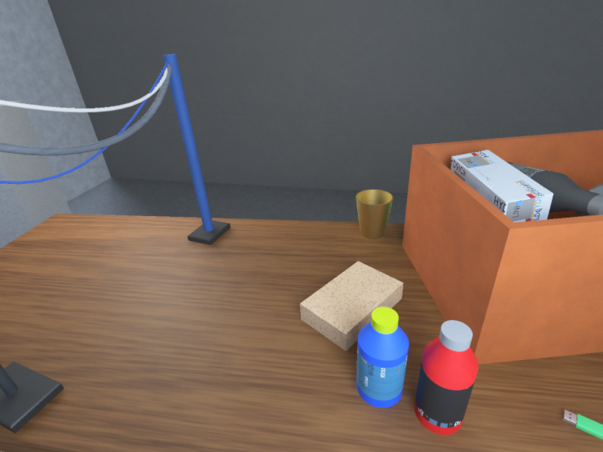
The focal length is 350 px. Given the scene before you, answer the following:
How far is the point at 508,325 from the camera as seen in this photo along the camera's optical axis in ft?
1.469

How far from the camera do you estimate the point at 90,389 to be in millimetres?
487

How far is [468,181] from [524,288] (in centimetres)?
19.7

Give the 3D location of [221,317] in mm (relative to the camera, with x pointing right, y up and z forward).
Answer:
(-135, -155, 591)

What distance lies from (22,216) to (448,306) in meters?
1.768

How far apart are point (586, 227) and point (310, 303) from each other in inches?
14.37

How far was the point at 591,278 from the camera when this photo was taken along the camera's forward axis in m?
0.417

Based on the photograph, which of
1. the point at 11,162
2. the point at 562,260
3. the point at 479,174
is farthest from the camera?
the point at 11,162

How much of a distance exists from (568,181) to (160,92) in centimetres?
66.8

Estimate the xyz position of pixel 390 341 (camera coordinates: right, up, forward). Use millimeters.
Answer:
(101, -131, 395)

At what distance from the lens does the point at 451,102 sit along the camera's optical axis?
254.5 centimetres

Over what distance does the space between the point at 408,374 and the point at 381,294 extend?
128 mm

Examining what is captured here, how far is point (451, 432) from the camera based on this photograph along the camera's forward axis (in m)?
0.403

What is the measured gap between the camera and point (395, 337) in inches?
15.64

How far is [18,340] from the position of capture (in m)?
0.575

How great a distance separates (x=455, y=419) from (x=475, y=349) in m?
0.110

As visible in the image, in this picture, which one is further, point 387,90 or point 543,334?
point 387,90

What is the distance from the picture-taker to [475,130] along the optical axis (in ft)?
8.532

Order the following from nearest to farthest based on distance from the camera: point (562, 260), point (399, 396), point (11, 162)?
1. point (562, 260)
2. point (399, 396)
3. point (11, 162)

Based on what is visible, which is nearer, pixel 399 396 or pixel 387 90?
pixel 399 396

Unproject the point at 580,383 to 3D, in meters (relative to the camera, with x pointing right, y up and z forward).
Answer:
(0.361, -0.203, 0.451)

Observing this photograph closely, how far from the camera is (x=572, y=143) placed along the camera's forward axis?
2.094 ft

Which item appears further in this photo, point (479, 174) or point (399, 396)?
point (479, 174)
